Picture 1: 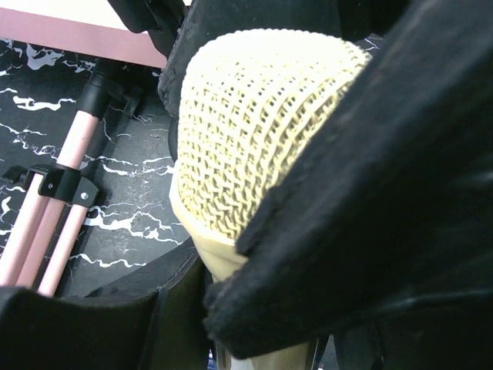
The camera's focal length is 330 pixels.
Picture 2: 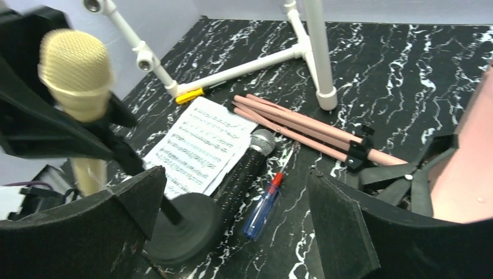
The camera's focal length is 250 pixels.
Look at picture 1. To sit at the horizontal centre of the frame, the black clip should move right.
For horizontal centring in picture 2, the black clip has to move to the left.
